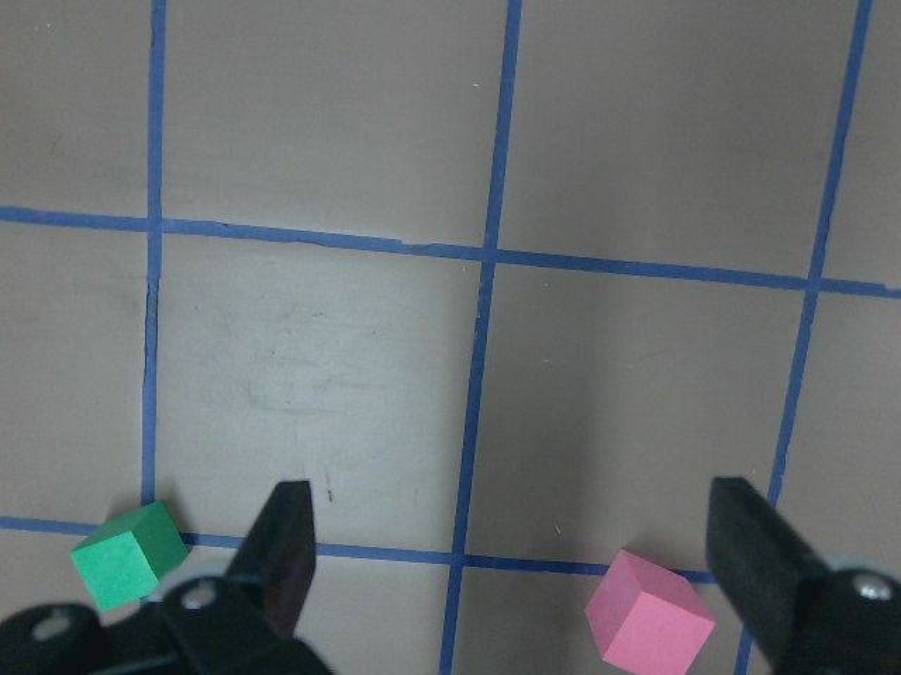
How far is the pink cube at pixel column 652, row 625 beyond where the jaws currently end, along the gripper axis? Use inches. 10.4 in ahead.
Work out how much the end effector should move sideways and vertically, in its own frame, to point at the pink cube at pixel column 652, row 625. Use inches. Go 4.6 in right and 8.8 in down.
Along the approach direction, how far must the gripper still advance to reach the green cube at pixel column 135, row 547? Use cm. 25.6 cm or so.
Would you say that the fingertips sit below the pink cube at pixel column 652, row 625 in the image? No.
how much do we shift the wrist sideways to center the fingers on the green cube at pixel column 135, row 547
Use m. Looks like 0.240 m left.
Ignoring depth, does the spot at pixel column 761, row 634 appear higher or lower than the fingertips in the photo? The spot at pixel column 761, row 634 is lower in the photo.
